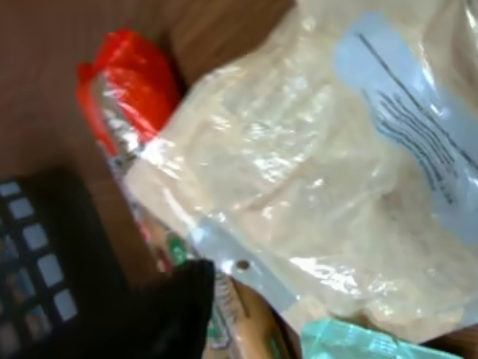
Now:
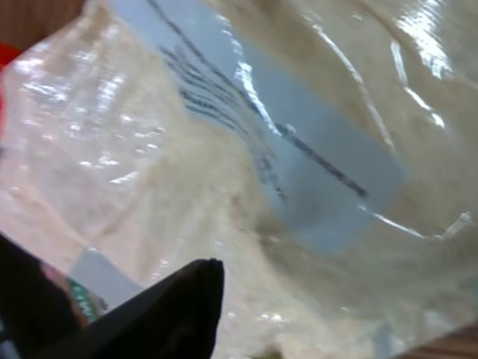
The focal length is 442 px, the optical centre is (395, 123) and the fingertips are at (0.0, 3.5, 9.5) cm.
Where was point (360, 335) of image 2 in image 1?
[453, 304]
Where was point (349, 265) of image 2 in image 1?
out of view
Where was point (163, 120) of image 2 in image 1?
[337, 133]
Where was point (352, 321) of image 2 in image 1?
[458, 293]
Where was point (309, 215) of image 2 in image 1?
[467, 215]
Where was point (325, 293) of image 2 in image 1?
[451, 270]
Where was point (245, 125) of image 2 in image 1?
[427, 150]
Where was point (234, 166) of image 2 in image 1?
[393, 173]
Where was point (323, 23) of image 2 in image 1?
out of view
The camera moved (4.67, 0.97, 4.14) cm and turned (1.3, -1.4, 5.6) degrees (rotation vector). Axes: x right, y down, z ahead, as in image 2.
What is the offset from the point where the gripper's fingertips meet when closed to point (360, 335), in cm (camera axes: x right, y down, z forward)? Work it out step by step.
Same point in image 1: (453, 304)
Lens distortion: small
With the camera's turn undone = (453, 304) rotated by (-1.3, 1.4, -5.6) degrees = (483, 309)
Disparity in x = 483 − 360 = 123 px
Pixels from centre = 483 − 395 = 88 px
Depth = (focal length × move right − pixels from centre × move ahead) ÷ disparity = (442 × 4.67 − 88 × 4.14) ÷ 123 = (2064.14 − 364.32) ÷ 123 = 1699.82 ÷ 123 = 13.8 cm
Right of the camera = (x − centre x) × depth ÷ focal length = (360 − 395) × 13.8 ÷ 442 = -1.1 cm
Down from the camera = (y − centre y) × depth ÷ focal length = (335 − 123) × 13.8 ÷ 442 = 6.6 cm
From the fingertips = (right, down, depth) − fingertips = (-1.1, 6.6, 13.8) − (0.0, 3.5, 9.5) = (-1.1, 3.1, 4.3) cm
Is that point where the fingertips would close? no
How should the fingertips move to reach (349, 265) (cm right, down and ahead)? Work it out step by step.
Same point in image 1: out of view, so can't triangulate
Depth ≈ 10.6 cm
Right of the camera = (x − centre x) × depth ÷ focal length = (349 − 395) × 10.6 ÷ 442 = -1.1 cm
Down from the camera = (y − centre y) × depth ÷ focal length = (265 − 123) × 10.6 ÷ 442 = 3.4 cm
From the fingertips = (right, down, depth) − fingertips = (-1.1, 3.4, 10.6) − (0.0, 3.5, 9.5) = (-1.1, -0.1, 1.1) cm
Is that point where the fingertips would close? maybe
